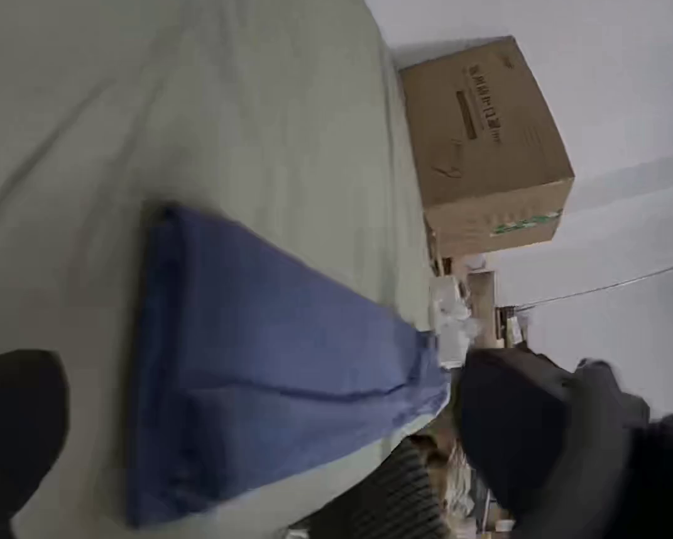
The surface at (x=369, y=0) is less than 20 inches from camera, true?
no
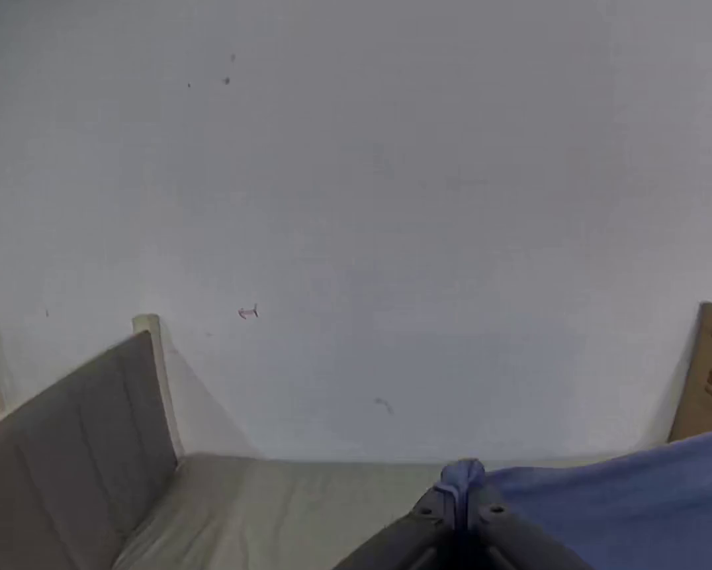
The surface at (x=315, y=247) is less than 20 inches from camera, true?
no
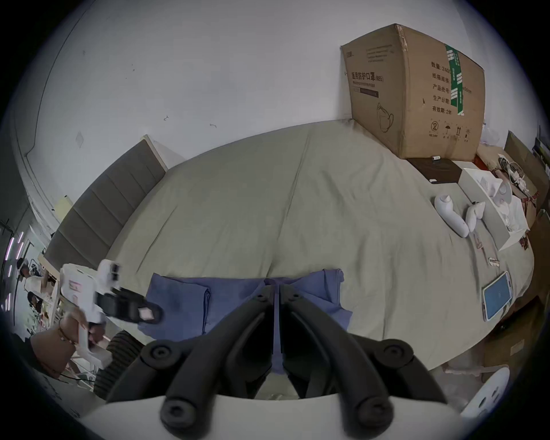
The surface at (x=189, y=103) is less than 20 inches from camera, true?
no
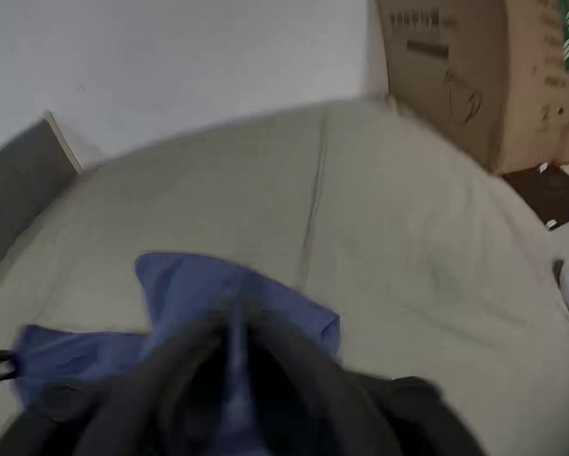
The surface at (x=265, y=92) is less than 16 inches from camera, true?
no
